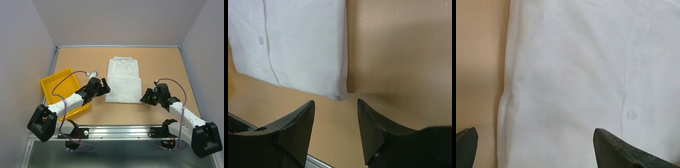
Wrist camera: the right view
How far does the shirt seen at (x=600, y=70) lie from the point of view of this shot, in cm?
24.4 centimetres
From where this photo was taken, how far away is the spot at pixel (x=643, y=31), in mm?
281 millimetres
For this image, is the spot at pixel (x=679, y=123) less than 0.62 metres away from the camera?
yes
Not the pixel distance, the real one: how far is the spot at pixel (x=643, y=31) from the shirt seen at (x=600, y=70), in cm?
8.0 centimetres
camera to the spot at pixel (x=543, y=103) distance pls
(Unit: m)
0.216 metres
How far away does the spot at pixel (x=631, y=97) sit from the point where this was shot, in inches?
10.7 inches
